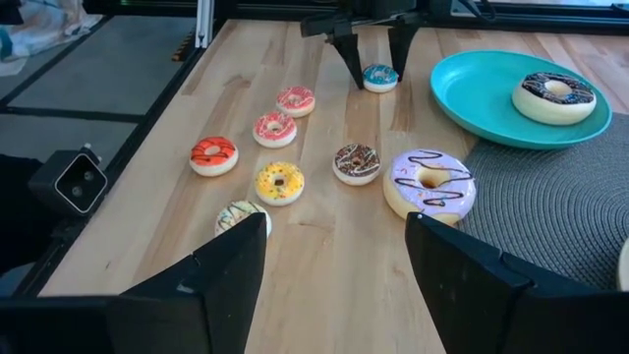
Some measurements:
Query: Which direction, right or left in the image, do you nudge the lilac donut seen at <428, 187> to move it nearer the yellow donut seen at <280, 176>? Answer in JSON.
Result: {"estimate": "left"}
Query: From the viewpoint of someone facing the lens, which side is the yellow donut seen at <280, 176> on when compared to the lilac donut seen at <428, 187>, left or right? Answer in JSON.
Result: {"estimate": "right"}
